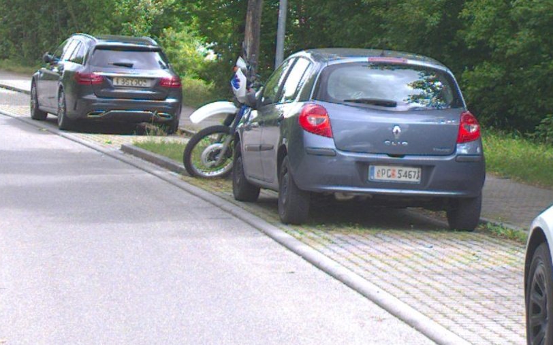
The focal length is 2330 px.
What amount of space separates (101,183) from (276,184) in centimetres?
344

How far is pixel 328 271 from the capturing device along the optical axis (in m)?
16.2

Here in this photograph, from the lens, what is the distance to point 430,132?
1912 cm

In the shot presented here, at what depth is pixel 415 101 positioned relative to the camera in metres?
19.2

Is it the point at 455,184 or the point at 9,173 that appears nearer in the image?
the point at 455,184

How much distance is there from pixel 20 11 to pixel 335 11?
70.9 feet

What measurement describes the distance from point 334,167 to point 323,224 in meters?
0.54

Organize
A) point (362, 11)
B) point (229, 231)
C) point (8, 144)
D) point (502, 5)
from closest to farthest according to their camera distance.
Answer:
1. point (229, 231)
2. point (8, 144)
3. point (502, 5)
4. point (362, 11)

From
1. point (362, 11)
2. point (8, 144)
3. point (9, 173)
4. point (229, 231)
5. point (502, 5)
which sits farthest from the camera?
point (362, 11)

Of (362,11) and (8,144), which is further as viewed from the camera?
(362,11)

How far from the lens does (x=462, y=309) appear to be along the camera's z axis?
13.8 meters

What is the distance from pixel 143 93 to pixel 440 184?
15609mm

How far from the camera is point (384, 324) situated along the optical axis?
13203 mm

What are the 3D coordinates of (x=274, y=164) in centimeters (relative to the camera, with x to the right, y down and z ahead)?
(-2, -7, 2113)

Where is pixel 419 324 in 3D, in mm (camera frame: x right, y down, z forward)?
(813, 854, 13291)

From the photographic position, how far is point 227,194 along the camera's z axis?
2250cm

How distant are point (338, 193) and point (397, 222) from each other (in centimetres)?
77

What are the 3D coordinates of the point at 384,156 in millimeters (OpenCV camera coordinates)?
(880, -132, 19061)

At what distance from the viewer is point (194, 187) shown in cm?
2370

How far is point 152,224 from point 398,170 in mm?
2132

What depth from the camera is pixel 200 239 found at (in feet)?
60.2

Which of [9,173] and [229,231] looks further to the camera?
[9,173]

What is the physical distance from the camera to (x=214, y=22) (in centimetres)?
4847
